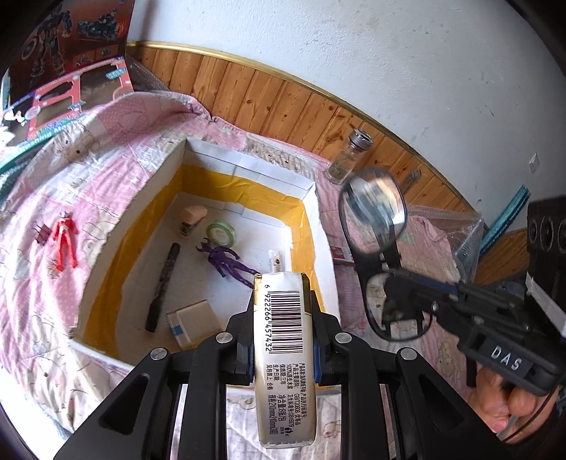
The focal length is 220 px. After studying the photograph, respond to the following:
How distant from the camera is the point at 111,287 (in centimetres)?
16.0

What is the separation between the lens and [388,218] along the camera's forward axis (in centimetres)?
14.1

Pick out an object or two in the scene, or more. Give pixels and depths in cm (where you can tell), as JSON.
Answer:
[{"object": "tissue pack", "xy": [285, 340], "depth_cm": 7.6}, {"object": "little white tube", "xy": [275, 262], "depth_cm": 35.3}, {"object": "small cardboard box", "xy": [193, 322], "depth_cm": 20.5}, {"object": "black marker", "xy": [163, 285], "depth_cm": 24.9}, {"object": "dark red binder clip", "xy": [41, 234]}, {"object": "small stapler", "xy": [191, 219], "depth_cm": 30.1}]

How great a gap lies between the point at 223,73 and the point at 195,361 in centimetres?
71.9

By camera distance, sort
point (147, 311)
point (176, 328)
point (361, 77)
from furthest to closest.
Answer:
point (361, 77) > point (147, 311) > point (176, 328)

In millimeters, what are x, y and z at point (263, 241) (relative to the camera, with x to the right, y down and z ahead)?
(-33, 3, 382)

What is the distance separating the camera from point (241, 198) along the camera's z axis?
369 mm

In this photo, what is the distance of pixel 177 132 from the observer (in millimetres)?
490

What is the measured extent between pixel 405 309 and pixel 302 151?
24.42 inches

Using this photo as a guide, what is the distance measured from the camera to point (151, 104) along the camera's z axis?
1.350ft

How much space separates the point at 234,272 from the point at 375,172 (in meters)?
0.23

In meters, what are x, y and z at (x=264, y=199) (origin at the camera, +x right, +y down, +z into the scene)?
(-0.032, -0.069, 0.368)

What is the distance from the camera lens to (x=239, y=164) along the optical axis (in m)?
0.32

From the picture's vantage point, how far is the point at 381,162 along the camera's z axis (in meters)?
0.68

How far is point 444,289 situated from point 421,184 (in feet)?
2.59

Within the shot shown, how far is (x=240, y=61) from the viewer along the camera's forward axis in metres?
0.47

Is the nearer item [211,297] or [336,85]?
[211,297]

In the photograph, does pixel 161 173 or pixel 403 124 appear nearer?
pixel 161 173
